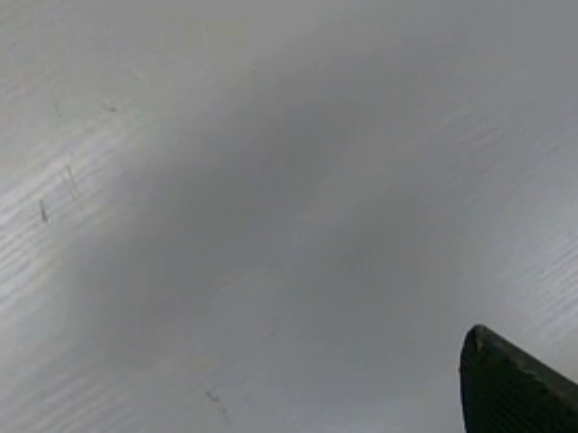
**Where along the depth axis is the spot at (x=11, y=398), counting from the camera? Measure in meters.**
roughly 0.323m

**Where along the depth axis is the spot at (x=156, y=97), counting from the camera? Measure in meters.**
roughly 0.331m

**Where along the depth axis is the spot at (x=471, y=356), counting from the camera? Measure in meters.**
roughly 0.139m

**Where along the depth axis is the spot at (x=560, y=158), counting from the camera? Measure in meters.**
roughly 0.363m

**Where along the depth axis is the spot at (x=129, y=133), counting from the camera? Measure in meters.**
roughly 0.330m

**Where along the depth axis is the spot at (x=545, y=93), counting from the camera? Measure in meters.**
roughly 0.362m

**Could you estimate how far the spot at (x=154, y=238) is from the camera? Measure in meters.**
roughly 0.332m

